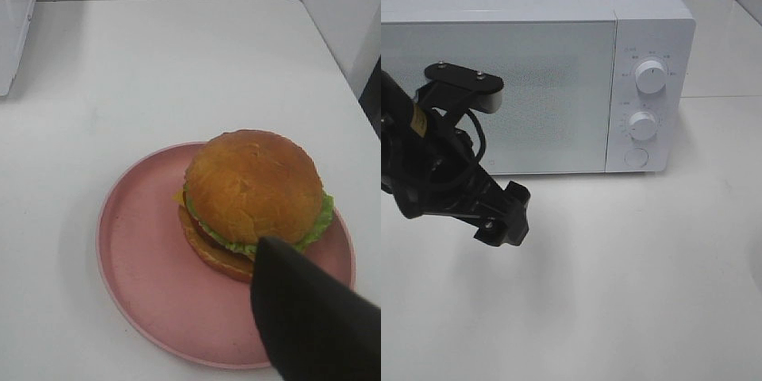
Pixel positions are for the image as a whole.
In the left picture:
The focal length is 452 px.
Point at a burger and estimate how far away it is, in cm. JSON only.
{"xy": [253, 186], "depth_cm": 32.3}
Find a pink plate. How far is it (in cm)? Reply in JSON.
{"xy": [143, 262], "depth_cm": 38.3}
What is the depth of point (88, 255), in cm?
39.5
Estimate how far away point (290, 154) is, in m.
0.335
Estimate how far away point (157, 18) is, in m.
0.658
